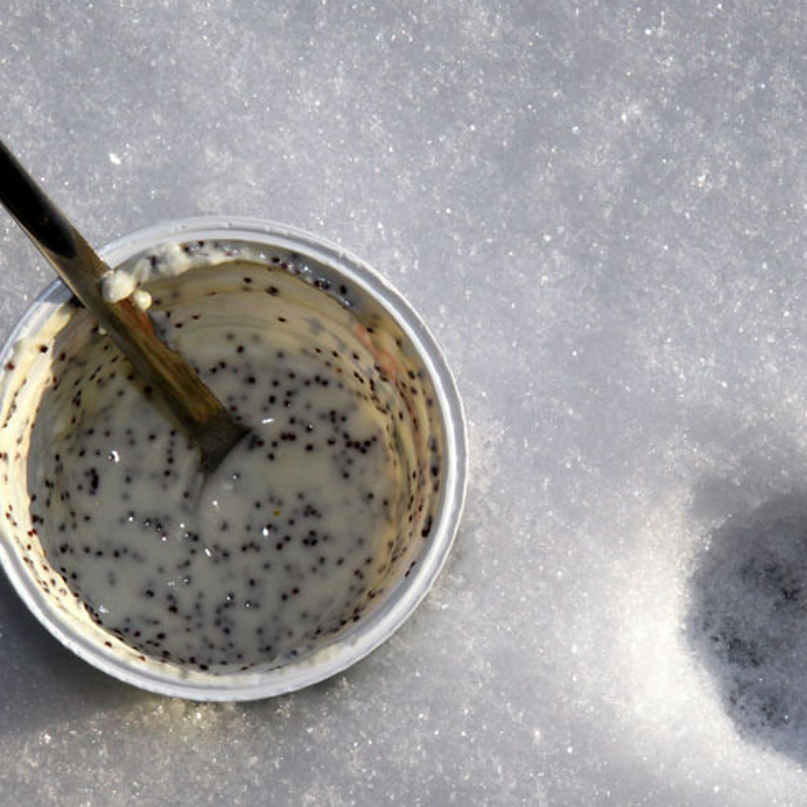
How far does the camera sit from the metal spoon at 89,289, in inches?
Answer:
16.3 inches.
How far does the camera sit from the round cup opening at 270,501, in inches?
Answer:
18.4 inches.
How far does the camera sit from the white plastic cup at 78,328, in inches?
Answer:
17.5 inches.
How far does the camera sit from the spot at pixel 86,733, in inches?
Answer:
18.3 inches.
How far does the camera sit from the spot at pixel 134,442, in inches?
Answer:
18.2 inches.
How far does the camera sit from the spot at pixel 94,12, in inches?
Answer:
18.6 inches.
